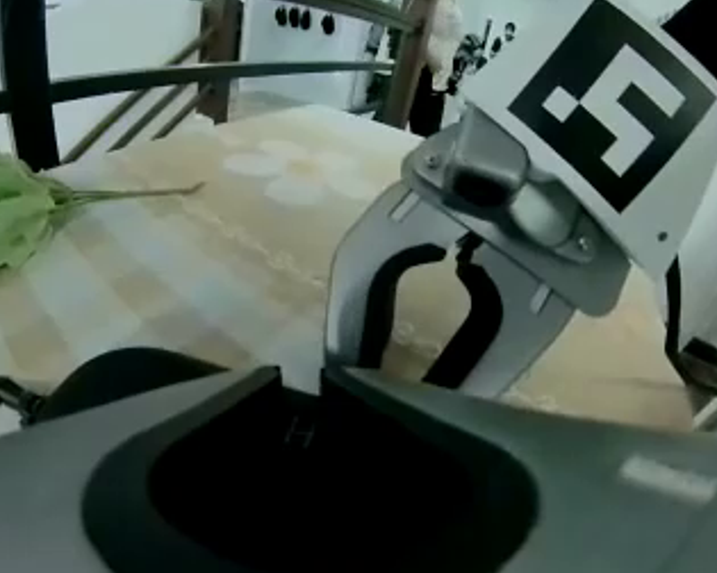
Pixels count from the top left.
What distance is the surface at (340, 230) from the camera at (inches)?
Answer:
11.7 inches.
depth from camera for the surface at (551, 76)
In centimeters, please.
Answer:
9.0 centimeters.
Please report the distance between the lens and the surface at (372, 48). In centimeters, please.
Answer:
296.0 centimeters.
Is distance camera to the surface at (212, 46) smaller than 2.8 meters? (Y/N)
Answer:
Y.
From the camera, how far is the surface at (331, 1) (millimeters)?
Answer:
675 millimeters.
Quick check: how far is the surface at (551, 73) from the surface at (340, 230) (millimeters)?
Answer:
222 millimeters.
